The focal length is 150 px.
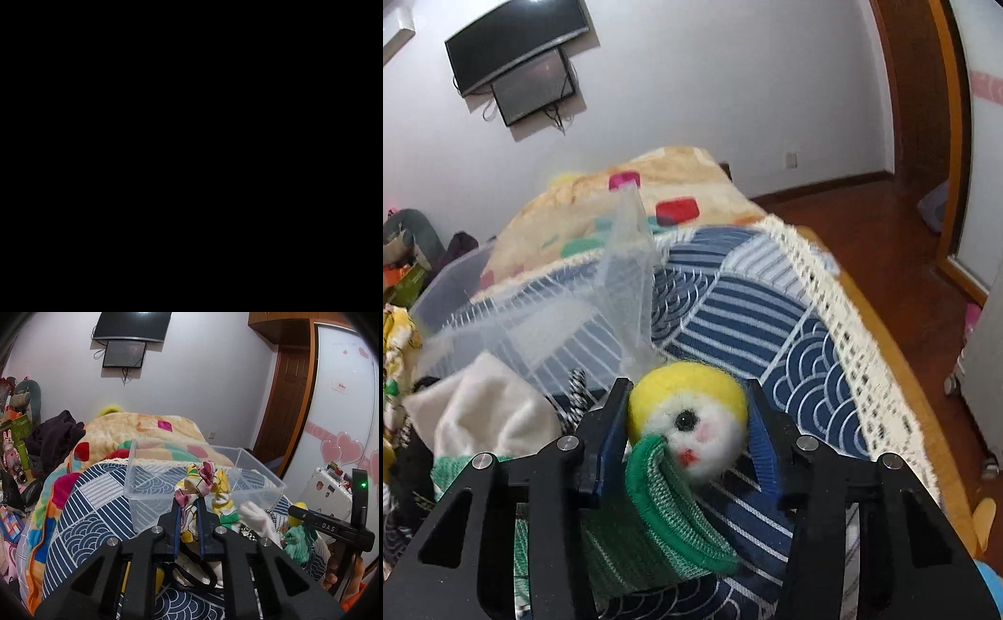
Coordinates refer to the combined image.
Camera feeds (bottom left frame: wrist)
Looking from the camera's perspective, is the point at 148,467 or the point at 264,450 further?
the point at 264,450

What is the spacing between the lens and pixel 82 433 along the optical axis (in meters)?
0.53

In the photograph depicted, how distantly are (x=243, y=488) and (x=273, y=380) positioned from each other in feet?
7.47

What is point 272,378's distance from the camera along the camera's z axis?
1.72 m

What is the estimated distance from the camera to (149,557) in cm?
5.5

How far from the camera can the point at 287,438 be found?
1673 mm

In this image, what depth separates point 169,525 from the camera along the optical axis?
0.278 feet

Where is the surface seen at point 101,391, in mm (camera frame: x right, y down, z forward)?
(-860, -721, 1104)

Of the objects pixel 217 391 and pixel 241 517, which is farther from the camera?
pixel 217 391

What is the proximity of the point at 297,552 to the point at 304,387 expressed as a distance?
2127 mm

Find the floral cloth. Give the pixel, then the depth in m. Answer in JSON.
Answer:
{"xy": [201, 483], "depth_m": 0.119}

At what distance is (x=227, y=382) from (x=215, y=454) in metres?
1.67

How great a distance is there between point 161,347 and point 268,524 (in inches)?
63.85

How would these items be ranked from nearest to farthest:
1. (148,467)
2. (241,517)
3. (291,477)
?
(241,517) < (148,467) < (291,477)

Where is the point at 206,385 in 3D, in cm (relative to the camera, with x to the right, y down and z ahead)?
(19.3, -93.5, 151.5)

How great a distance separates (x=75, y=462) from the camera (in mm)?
454

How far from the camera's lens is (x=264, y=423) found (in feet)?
6.59

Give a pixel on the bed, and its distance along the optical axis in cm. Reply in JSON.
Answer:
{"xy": [78, 516], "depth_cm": 15.7}

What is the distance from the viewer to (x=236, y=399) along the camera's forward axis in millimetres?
1771
